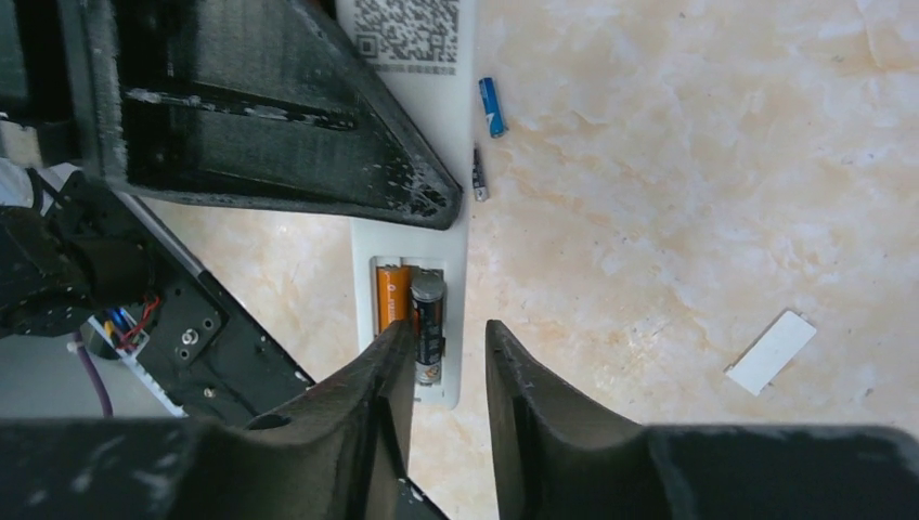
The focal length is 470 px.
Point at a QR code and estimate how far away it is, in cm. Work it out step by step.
Pixel: (406, 27)
Opposite edges: (356, 36), (457, 36)
Span in pixels = 457 - 356 = 101 px
Actual span ≈ 2.5 cm
Depth = focal length · actual span / span in pixels = 470 · 2.5 / 101 = 11.6 cm
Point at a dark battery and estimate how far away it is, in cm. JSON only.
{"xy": [429, 287], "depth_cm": 14.5}
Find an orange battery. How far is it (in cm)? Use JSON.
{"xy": [393, 275], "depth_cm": 14.5}
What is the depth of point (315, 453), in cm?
4.5
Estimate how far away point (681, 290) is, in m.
0.335
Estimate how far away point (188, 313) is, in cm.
41.5
